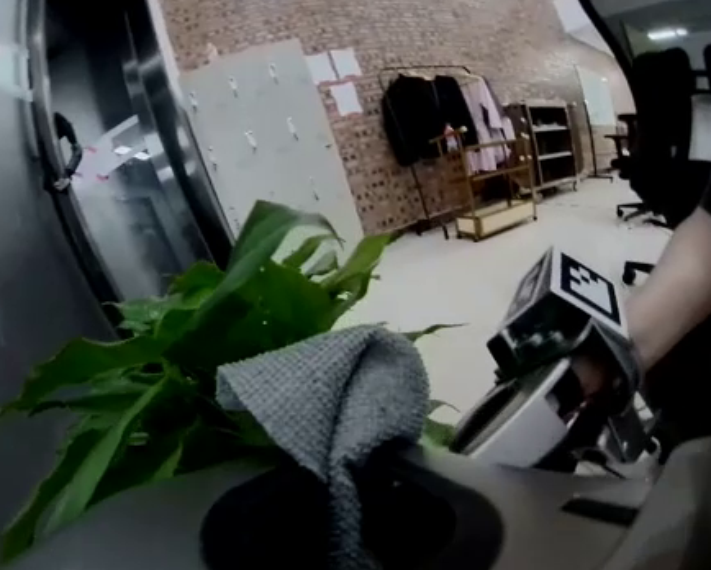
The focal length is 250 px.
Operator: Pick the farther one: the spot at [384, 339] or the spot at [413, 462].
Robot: the spot at [384, 339]
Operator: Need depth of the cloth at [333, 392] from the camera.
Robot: 8.1 cm
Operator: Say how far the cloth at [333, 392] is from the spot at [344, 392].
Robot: 0.8 cm
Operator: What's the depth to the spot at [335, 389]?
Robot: 8.2 cm
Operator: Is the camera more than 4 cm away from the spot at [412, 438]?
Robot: yes
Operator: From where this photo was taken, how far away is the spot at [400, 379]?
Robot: 9.4 cm
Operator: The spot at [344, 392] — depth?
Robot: 8.7 cm
